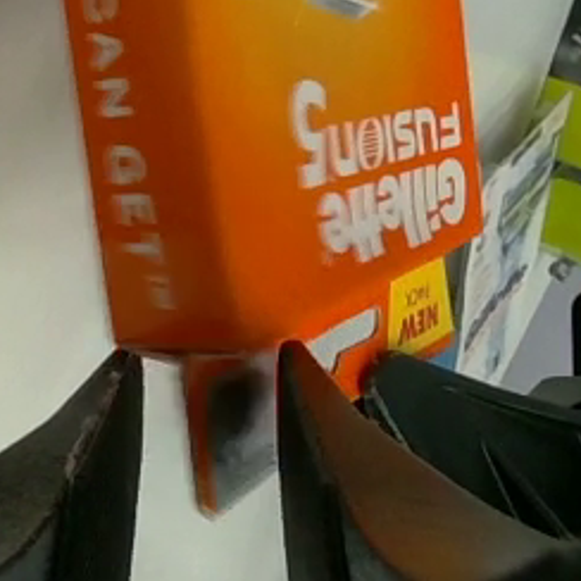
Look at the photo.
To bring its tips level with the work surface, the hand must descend 7.9cm.
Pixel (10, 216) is 0.0cm above the work surface.
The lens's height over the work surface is 14.6cm.
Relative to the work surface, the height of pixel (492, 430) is 11.1cm.
